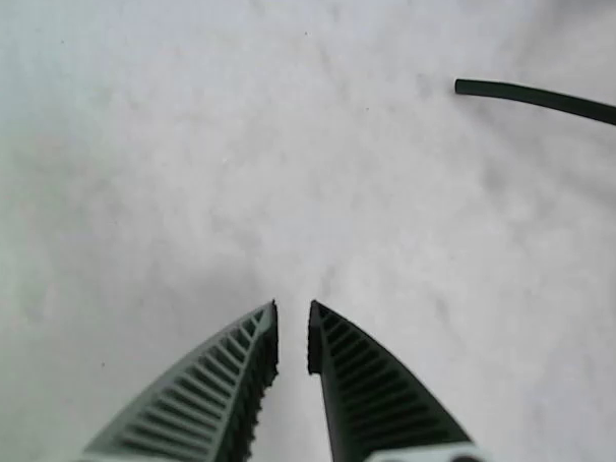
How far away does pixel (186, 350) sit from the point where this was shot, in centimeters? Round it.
about 14 cm
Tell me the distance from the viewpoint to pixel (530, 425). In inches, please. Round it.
about 5 in
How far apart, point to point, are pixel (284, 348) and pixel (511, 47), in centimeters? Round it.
about 11 cm
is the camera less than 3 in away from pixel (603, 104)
no
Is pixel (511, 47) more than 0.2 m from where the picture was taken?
no
